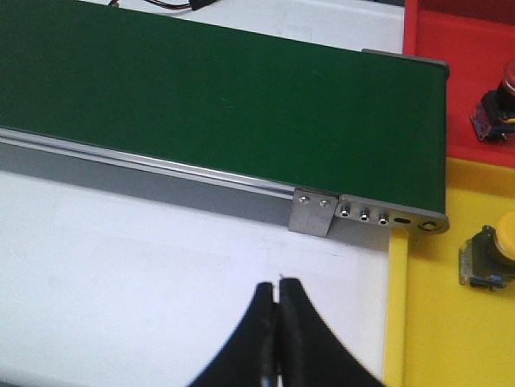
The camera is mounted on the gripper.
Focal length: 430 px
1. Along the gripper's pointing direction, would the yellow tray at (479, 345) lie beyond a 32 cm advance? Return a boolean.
false
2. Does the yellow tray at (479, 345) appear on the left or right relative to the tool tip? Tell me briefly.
Right!
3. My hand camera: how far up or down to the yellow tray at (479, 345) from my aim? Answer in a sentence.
I'd say 15.1 cm down.
